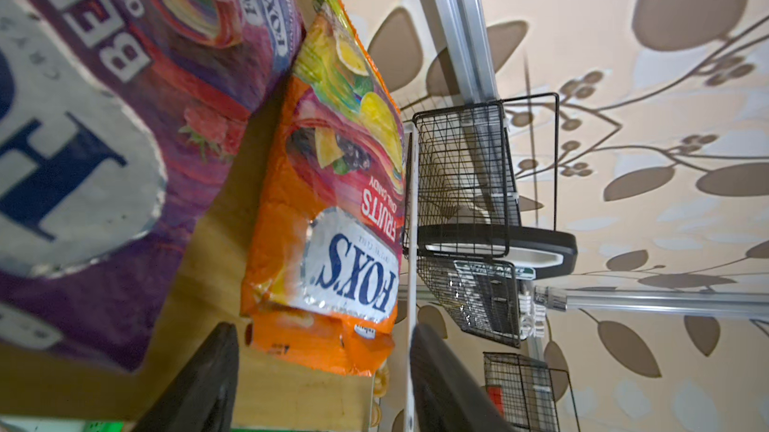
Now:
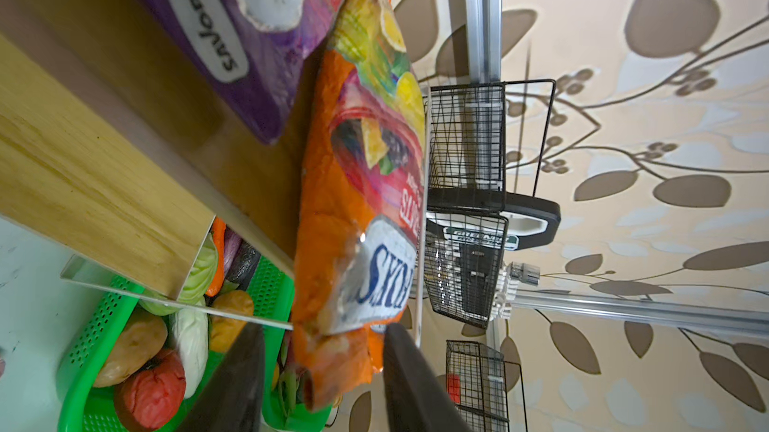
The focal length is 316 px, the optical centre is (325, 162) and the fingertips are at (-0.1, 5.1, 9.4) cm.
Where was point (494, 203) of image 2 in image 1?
[498, 240]
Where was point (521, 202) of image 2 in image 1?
[529, 237]
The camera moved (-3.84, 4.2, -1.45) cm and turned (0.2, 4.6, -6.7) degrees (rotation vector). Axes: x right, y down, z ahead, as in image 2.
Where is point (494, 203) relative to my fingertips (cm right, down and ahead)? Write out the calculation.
In image 1: (498, 240)
Lens distortion: small
Corrected for the turn = (498, 240) rotated by (-0.2, -4.6, 6.7) degrees = (457, 256)
Shift in y = 256 - 203 = 53 px
Pixels from centre = 256 - 162 = 94 px
Depth = (focal length · move down - pixels from centre · move ahead) / shift = (316 · 4.2 - 94 · (-1.45)) / 53 = (1327.2 - (-136.3)) / 53 = 1463.5 / 53 = 27.6 cm
Right of the camera ≈ 14.8 cm
Down from the camera ≈ 3.4 cm
From the fingertips = (right, down, depth) - fingertips = (14.8, 3.4, 27.6) - (-0.1, 5.1, 9.4) = (14.9, -1.7, 18.2) cm
If I closed now, would that point be between the fingertips? no
